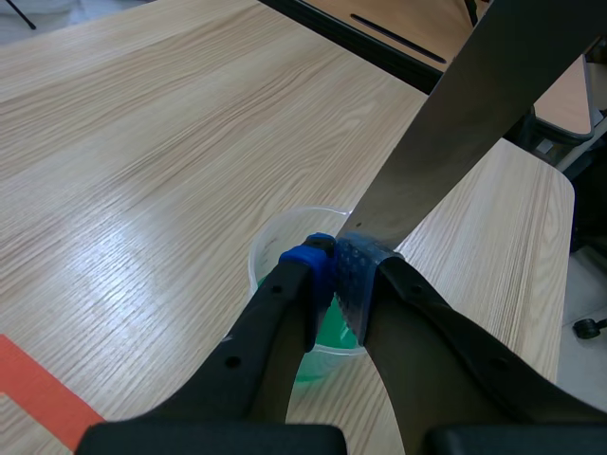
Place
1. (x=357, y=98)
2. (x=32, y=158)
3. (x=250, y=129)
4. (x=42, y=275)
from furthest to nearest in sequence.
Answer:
(x=357, y=98) → (x=250, y=129) → (x=32, y=158) → (x=42, y=275)

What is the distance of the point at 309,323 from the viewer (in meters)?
0.109

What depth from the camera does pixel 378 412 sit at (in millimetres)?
250

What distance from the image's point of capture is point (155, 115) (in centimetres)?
36.7

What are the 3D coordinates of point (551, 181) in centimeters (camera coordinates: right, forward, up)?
(31.6, 47.6, 6.9)

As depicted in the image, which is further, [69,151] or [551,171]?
[551,171]

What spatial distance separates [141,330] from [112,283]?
0.041 m

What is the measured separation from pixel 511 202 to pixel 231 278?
33.5 cm

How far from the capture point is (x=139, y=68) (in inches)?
15.92

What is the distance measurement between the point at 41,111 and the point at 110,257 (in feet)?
0.571

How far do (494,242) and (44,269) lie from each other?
0.395 metres

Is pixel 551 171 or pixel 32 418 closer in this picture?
pixel 32 418

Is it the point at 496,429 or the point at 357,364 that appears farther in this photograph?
the point at 357,364

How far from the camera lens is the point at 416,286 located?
93 mm

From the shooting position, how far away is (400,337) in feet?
0.297

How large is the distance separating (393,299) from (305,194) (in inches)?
10.51

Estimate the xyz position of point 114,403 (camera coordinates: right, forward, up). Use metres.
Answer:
(-0.112, 0.216, -0.099)

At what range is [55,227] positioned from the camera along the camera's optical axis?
0.893 ft

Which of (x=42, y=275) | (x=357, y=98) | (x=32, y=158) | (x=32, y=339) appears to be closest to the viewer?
(x=32, y=339)

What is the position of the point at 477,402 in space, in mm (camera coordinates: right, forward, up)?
(30, 65, -29)

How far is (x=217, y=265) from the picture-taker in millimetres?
287

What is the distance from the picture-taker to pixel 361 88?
1.612 feet

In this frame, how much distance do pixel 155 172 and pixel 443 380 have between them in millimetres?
309
